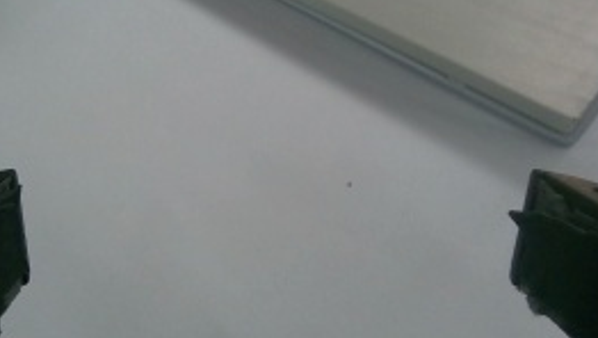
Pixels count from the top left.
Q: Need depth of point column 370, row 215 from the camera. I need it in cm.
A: 21.5
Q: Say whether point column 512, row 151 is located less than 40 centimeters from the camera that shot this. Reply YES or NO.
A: YES
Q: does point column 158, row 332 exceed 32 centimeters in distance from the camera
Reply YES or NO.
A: NO
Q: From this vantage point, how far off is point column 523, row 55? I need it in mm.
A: 275
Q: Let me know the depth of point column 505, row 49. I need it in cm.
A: 27.8
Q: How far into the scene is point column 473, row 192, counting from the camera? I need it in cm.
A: 22.9
